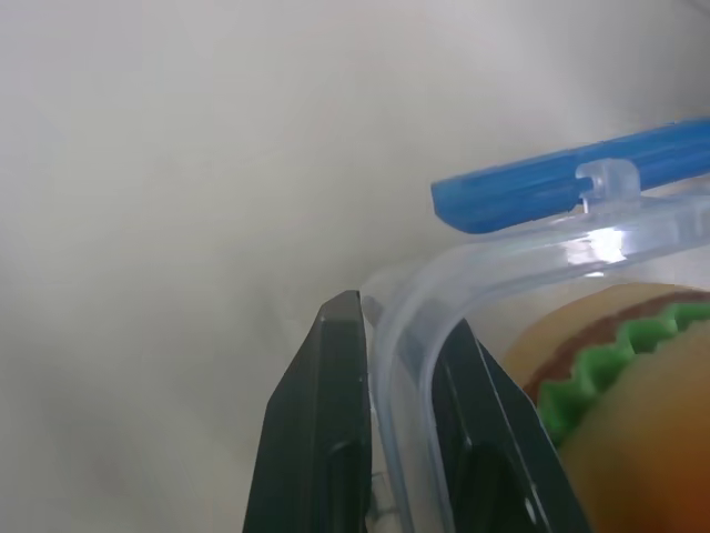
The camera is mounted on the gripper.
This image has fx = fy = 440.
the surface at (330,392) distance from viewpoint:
6 cm
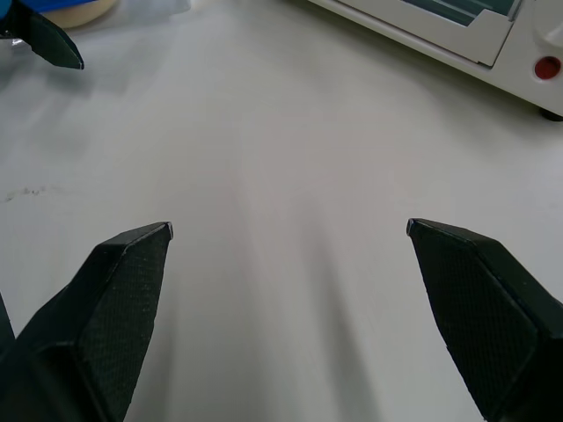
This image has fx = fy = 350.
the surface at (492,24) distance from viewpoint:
20 cm
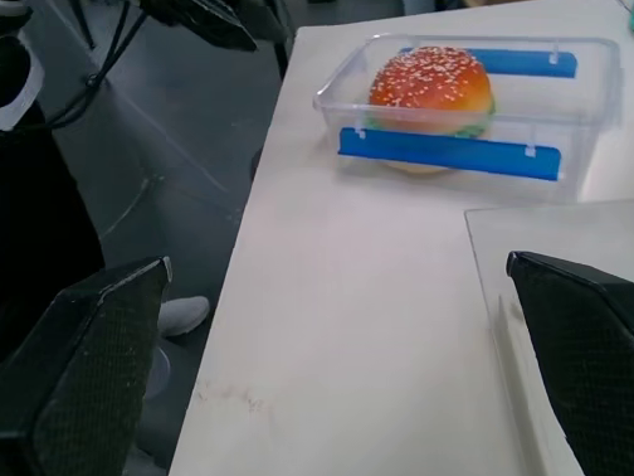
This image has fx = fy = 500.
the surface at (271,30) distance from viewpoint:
41 cm
